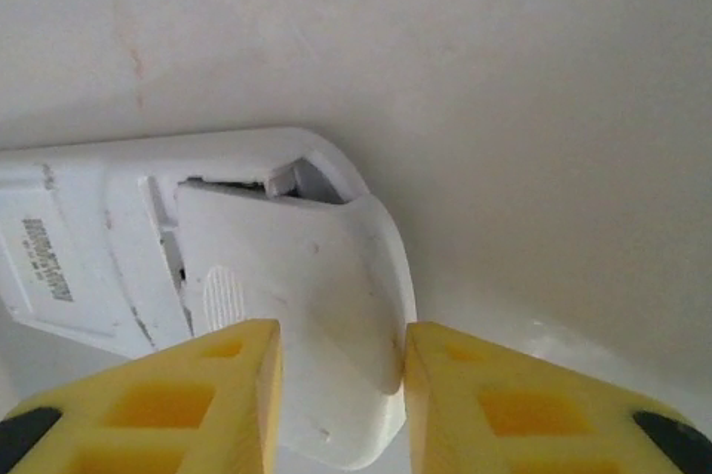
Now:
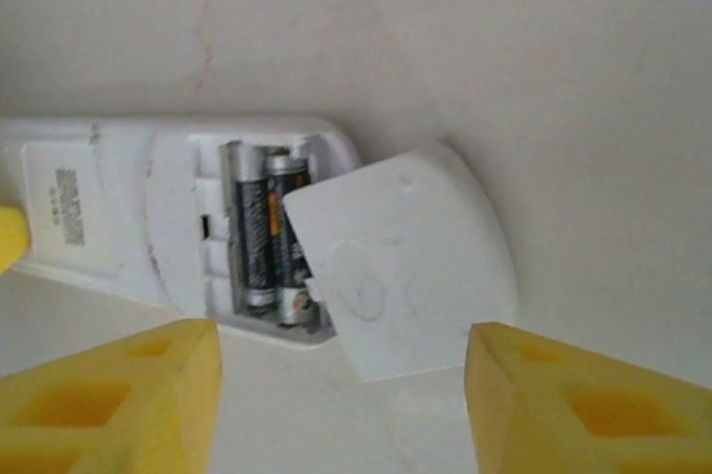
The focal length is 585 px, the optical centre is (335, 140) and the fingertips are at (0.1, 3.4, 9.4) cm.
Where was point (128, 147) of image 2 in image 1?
[84, 191]
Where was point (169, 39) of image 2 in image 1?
[98, 51]
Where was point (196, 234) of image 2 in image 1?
[176, 293]
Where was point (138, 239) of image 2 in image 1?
[121, 298]
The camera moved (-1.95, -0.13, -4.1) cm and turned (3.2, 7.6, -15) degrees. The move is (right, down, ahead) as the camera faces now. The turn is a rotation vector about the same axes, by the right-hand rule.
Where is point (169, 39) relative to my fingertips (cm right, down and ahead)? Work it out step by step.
Match in image 1: (98, 51)
Lens distortion: small
With the camera's turn undone = (98, 51) rotated by (-3.2, -7.6, 15) degrees = (35, 8)
Disparity in x = 35 - 169 = -134 px
Pixels from centre = 35 - 335 = -300 px
Depth = (focal length · move right - pixels from centre · move ahead) / disparity = (585 · (-1.95) - (-300) · (-4.1)) / (-134) = (-1140.75 - 1230) / (-134) = -2370.75 / (-134) = 17.7 cm
Right of the camera = (x - centre x) · depth / focal length = (169 - 335) · 17.7 / 585 = -5.0 cm
Down from the camera = (y - centre y) · depth / focal length = (39 - 140) · 17.7 / 585 = -3.1 cm
Offset = (right, down, depth) - fingertips = (-5.0, -3.1, 17.7) - (0.1, 3.4, 9.4) = (-5.1, -6.5, 8.3) cm
Would the fingertips close on that exact spot? no
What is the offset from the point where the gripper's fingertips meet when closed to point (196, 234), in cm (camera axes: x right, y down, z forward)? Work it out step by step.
Match in image 1: (176, 293)
Lens distortion: small
With the camera's turn undone = (176, 293) rotated by (-3.2, -7.6, 15) degrees = (45, 277)
Disparity in x = 45 - 196 = -151 px
Pixels from centre = 45 - 335 = -290 px
Depth = (focal length · move right - pixels from centre · move ahead) / disparity = (585 · (-1.95) - (-290) · (-4.1)) / (-151) = (-1140.75 - 1189) / (-151) = -2329.75 / (-151) = 15.4 cm
Right of the camera = (x - centre x) · depth / focal length = (196 - 335) · 15.4 / 585 = -3.7 cm
Down from the camera = (y - centre y) · depth / focal length = (234 - 140) · 15.4 / 585 = 2.5 cm
Offset = (right, down, depth) - fingertips = (-3.7, 2.5, 15.4) - (0.1, 3.4, 9.4) = (-3.8, -0.9, 6.0) cm
Would the fingertips close on that exact spot? no
